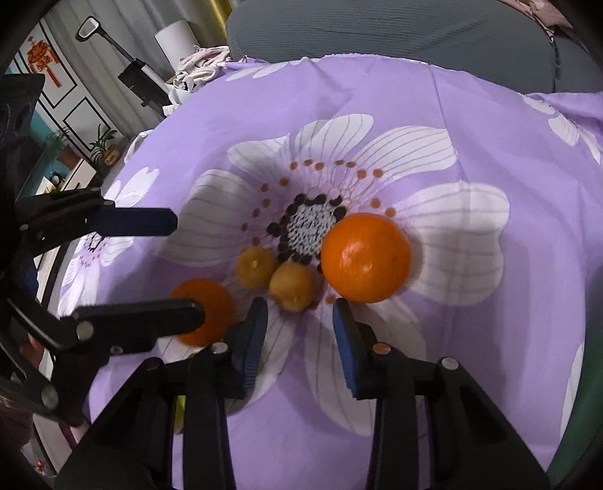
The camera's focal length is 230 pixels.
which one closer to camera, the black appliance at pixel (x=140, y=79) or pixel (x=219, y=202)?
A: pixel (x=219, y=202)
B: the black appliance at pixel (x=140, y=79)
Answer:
A
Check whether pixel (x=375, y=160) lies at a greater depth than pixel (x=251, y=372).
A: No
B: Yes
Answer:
B
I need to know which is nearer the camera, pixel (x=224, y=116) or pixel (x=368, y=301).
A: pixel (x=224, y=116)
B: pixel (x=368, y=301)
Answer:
B
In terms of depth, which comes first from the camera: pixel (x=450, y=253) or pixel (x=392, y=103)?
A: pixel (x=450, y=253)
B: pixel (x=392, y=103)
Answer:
A
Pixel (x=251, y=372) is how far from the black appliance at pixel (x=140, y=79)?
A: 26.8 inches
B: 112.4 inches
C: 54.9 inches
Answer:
C
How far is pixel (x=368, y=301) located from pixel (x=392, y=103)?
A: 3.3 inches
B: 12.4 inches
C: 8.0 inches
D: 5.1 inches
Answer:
C
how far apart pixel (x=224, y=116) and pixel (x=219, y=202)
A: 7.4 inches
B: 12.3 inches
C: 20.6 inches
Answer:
A
